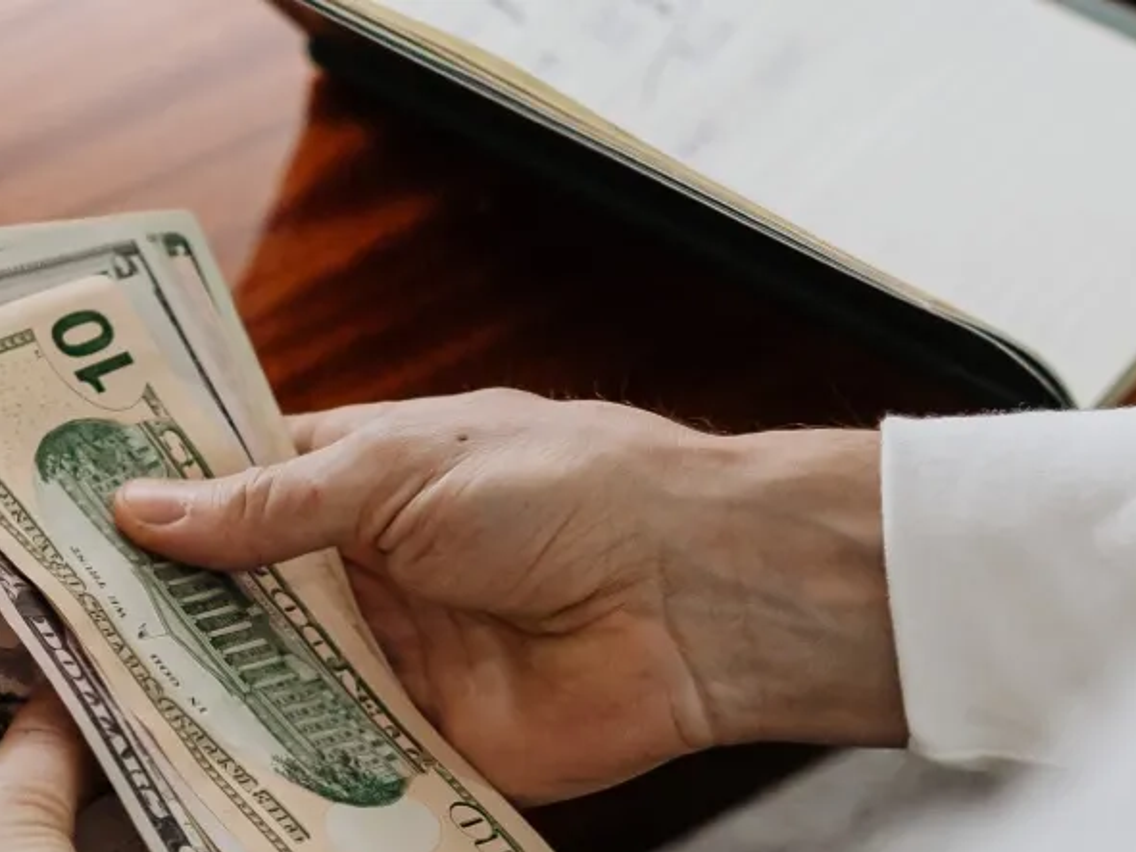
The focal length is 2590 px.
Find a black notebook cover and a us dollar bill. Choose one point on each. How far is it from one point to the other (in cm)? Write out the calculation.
Black notebook cover: at (696, 229), depth ≈ 55.0 cm
Us dollar bill: at (191, 626), depth ≈ 52.9 cm
Difference in the image plane ≈ 13.4 cm
Depth difference = 55.0 - 52.9 = 2.1 cm
Total distance = √(difference in the image plane² + depth difference²) = √(13.4² + 2.1²) = 13.6 cm
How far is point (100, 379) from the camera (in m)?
0.549
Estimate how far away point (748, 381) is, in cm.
57.3
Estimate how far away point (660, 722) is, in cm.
54.3
